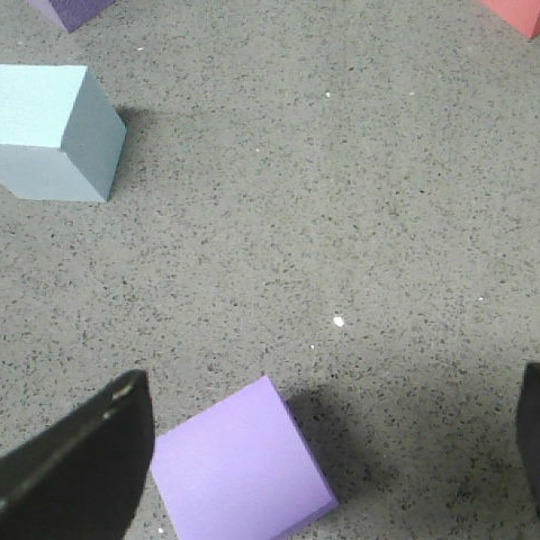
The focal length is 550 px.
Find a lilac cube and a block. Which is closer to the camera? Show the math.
Lilac cube: at (72, 17), depth ~ 42.4 cm
Block: at (52, 134), depth ~ 31.0 cm
Comparison: 31.0 < 42.4
Answer: block
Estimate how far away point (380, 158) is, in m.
0.368
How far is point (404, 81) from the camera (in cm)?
39.5
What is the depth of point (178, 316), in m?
0.326
